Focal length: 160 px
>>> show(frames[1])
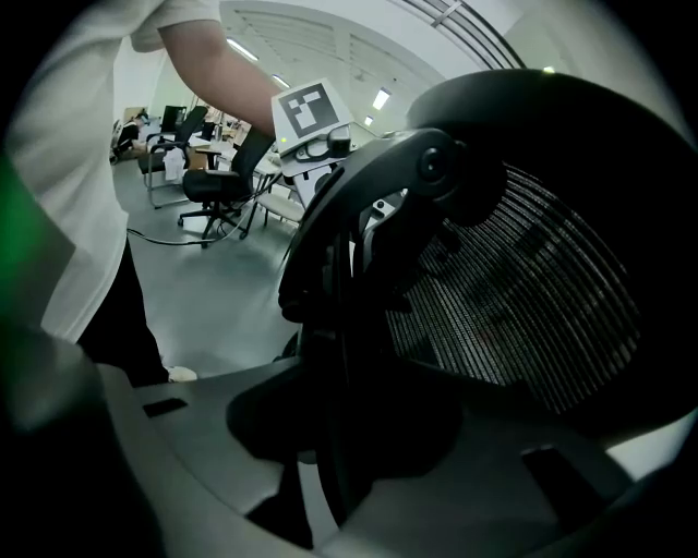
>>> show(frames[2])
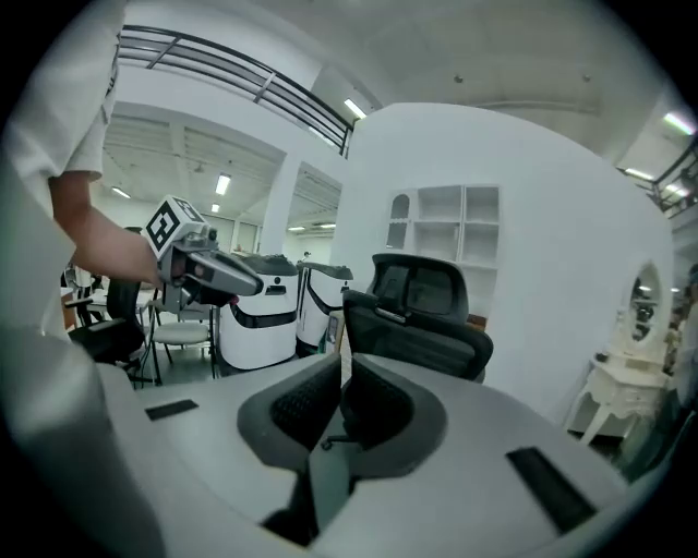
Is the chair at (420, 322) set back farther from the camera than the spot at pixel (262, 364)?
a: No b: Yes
a
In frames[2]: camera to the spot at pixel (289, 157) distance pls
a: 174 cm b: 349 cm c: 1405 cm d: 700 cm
a
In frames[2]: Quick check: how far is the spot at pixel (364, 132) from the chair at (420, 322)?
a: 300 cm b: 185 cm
a
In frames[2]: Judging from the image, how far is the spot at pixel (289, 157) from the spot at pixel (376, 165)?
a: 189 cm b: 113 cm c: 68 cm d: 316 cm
b
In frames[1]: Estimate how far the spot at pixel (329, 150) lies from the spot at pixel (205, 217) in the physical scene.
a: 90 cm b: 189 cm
b
